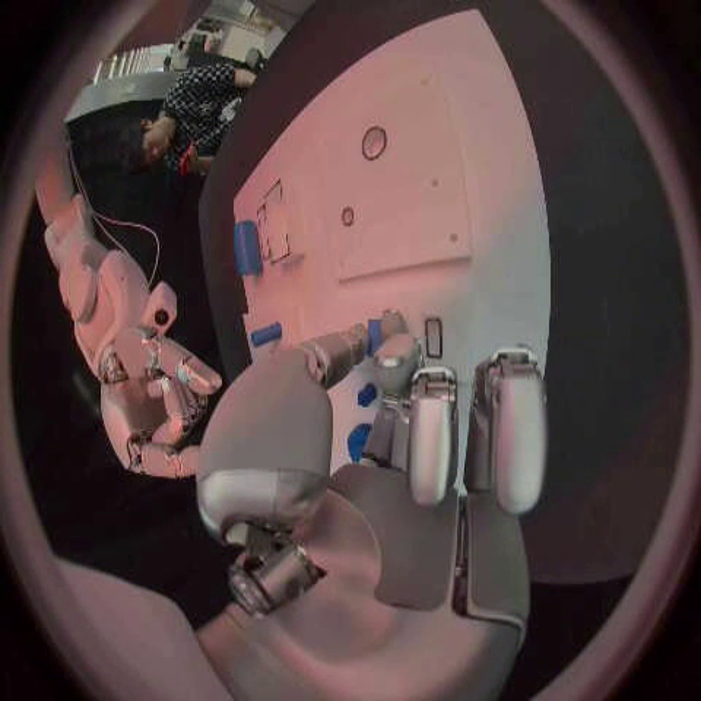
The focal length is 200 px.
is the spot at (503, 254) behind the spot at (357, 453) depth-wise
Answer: no
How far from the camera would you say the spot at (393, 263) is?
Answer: 5.2 in
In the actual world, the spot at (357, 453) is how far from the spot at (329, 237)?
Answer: 6.8 in
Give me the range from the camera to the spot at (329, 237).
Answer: 6.5 in
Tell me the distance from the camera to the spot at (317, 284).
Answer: 7.5 in
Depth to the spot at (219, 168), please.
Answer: 12.0 in
